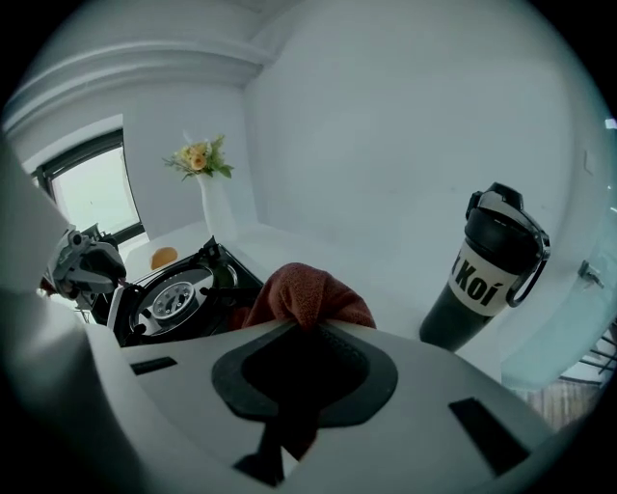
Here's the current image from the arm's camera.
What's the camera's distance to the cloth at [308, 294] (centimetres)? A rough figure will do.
It's 10 centimetres away.
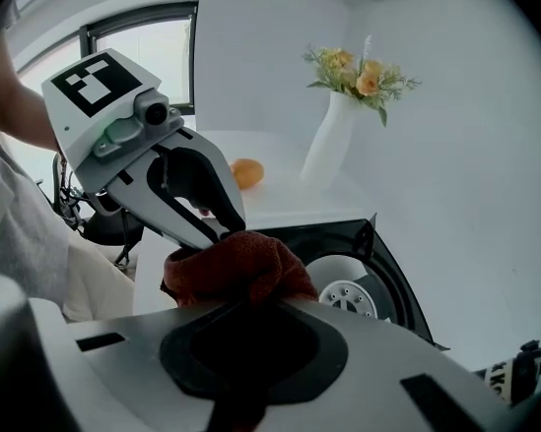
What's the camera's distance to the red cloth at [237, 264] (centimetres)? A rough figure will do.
It's 10 centimetres away.
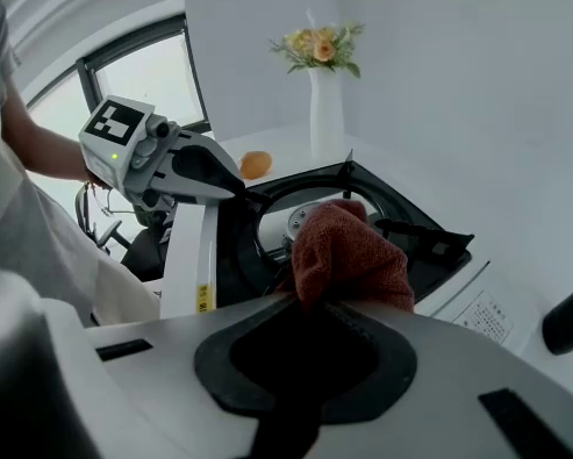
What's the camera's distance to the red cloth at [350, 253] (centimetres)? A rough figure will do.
It's 10 centimetres away.
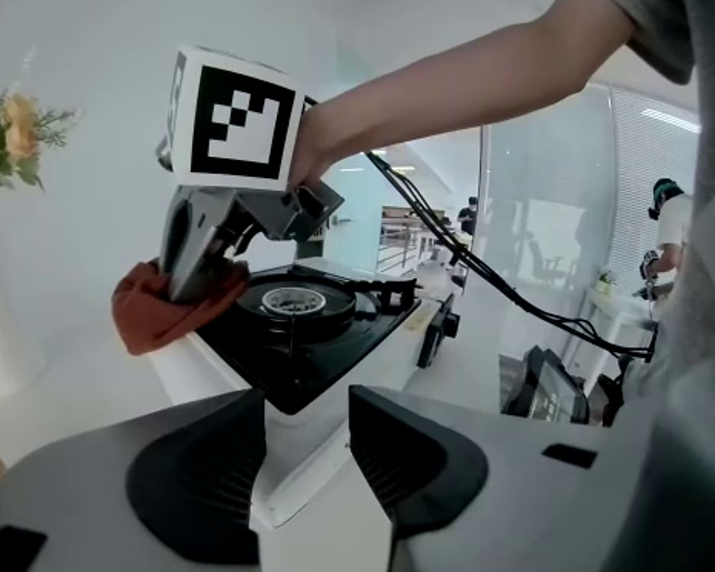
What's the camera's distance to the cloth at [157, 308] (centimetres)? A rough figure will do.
It's 14 centimetres away.
